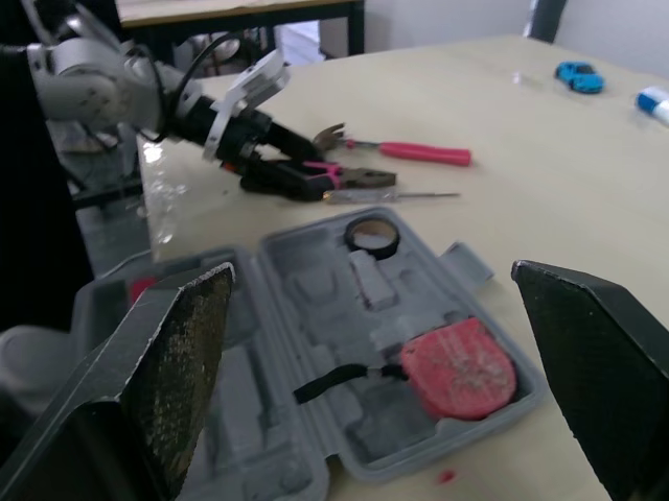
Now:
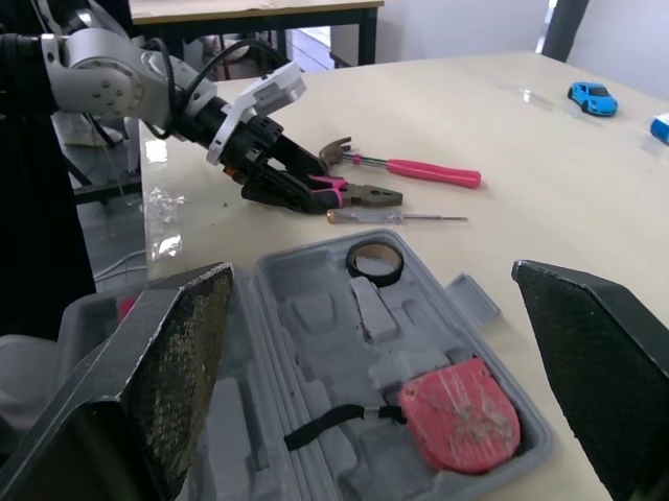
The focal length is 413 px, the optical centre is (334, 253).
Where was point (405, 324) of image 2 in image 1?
[403, 291]
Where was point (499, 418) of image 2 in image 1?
[495, 369]
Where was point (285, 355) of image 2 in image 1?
[290, 323]
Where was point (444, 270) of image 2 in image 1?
[439, 241]
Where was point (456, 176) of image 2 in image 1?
[447, 155]
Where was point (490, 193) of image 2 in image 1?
[481, 169]
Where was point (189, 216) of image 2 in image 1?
[191, 205]
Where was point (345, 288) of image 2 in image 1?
[344, 262]
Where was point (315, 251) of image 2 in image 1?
[314, 229]
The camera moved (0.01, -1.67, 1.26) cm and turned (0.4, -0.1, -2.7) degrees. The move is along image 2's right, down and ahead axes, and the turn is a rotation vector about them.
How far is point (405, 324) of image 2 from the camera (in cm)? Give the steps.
Same point in image 1: (403, 291)
Lens distortion: small
Corrected for the turn = (403, 291) rotated by (-0.4, 0.1, 2.7) degrees = (402, 297)
Shift in y = 297 - 324 = -27 px
Pixels from centre = 297 - 253 = 44 px
Depth = (focal length * move down - pixels from centre * move ahead) / shift = (413 * (-1.67) - 44 * 1.26) / (-27) = (-689.71 - 55.44) / (-27) = -745.15 / (-27) = 27.6 cm
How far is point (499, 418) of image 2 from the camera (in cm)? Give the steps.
Same point in image 1: (495, 369)
Lens distortion: small
Corrected for the turn = (495, 369) rotated by (-0.4, 0.1, 2.7) degrees = (490, 380)
Shift in y = 380 - 418 = -38 px
Pixels from centre = 380 - 253 = 127 px
Depth = (focal length * move down - pixels from centre * move ahead) / shift = (413 * (-1.67) - 127 * 1.26) / (-38) = (-689.71 - 160.02) / (-38) = -849.73 / (-38) = 22.4 cm
